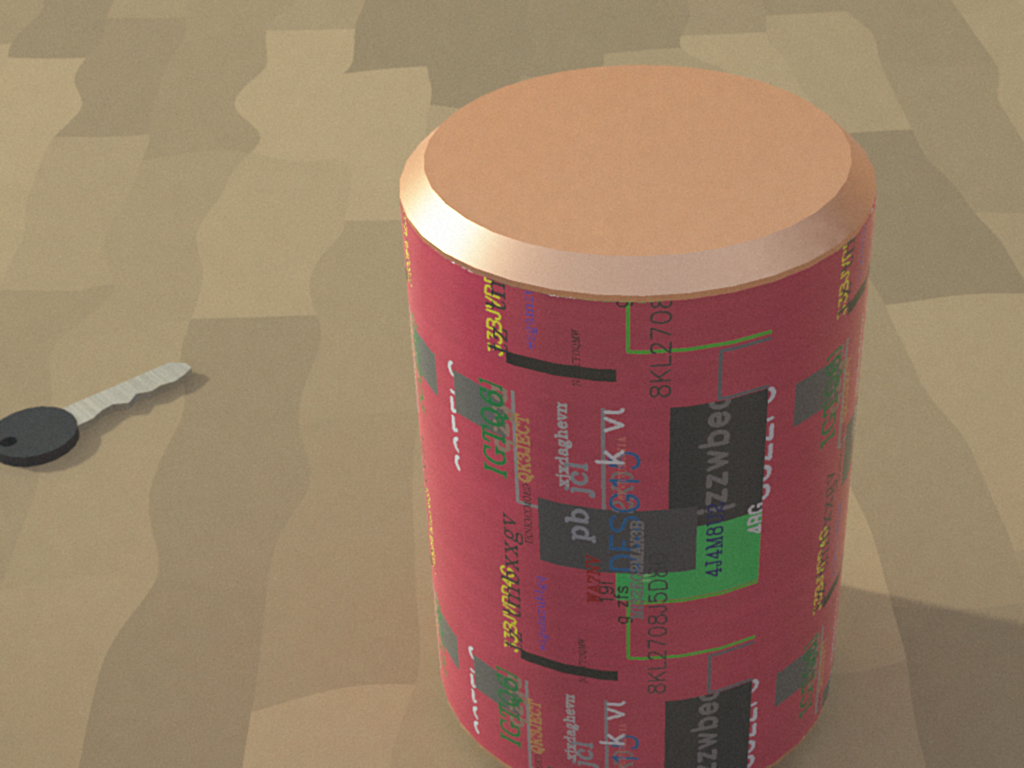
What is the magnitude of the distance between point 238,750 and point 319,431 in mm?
101

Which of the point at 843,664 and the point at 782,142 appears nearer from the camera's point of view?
the point at 782,142

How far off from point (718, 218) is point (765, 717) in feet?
0.306

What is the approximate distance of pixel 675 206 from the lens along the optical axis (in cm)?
24.4

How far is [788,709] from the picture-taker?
0.289 metres

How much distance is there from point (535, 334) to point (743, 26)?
37.1cm

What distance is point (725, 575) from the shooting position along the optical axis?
10.32 inches

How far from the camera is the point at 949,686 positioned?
1.031ft

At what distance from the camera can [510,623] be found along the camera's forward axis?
0.275m

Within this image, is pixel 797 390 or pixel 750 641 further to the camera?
pixel 750 641

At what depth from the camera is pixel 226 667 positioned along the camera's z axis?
0.326m

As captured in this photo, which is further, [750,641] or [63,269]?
[63,269]

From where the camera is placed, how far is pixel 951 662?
12.58 inches

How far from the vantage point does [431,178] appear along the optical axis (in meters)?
0.255

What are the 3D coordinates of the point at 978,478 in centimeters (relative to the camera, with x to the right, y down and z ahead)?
(10.2, 2.1, 36.6)

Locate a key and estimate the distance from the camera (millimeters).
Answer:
(63, 426), 392 millimeters

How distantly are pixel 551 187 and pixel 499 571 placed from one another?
0.063 metres

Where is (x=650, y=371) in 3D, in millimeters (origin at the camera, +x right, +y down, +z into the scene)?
(20, -2, 238)
